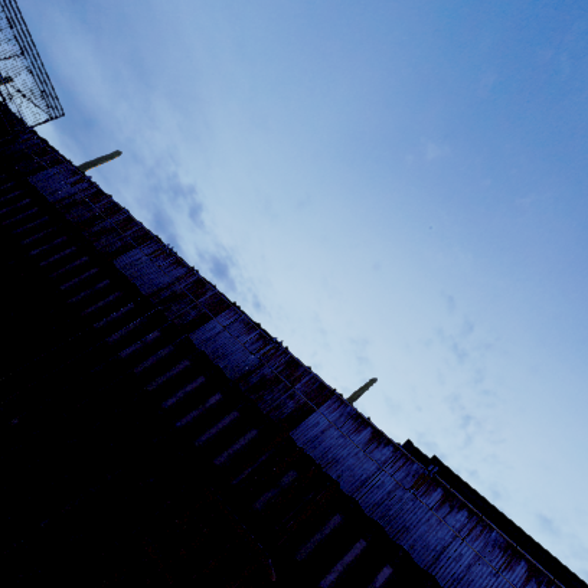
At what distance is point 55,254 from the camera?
11.2 meters

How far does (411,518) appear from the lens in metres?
8.81

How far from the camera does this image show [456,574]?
8.03m

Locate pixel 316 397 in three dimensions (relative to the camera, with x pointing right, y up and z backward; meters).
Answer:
(0.52, -2.55, -10.87)

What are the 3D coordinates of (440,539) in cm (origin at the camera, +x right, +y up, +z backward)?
(289, -491, -848)

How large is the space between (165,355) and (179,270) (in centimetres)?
563

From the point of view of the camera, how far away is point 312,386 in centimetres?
1110

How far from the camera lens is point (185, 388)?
8.31 metres

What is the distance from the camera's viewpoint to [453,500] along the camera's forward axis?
9.02 metres

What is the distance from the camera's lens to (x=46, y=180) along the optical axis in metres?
17.5

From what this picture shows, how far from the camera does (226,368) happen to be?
11559 millimetres

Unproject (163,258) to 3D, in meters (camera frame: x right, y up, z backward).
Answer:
(-3.98, 0.95, -14.48)

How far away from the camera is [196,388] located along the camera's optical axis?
833 centimetres
